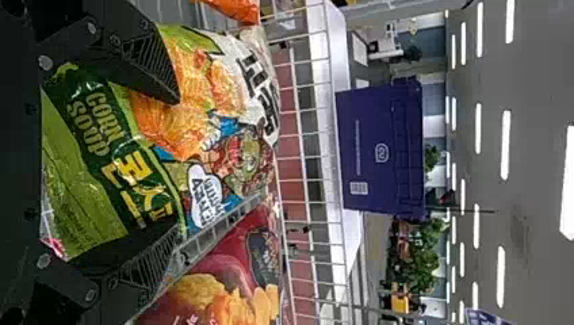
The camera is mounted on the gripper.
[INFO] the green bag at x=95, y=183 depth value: 14 centimetres
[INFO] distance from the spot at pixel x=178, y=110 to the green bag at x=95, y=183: 6 centimetres
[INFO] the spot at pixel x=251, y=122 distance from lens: 23 centimetres
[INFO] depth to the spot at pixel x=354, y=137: 118 centimetres
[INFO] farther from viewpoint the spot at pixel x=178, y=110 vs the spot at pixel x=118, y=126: the spot at pixel x=178, y=110
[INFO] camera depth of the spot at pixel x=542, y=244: 395 centimetres
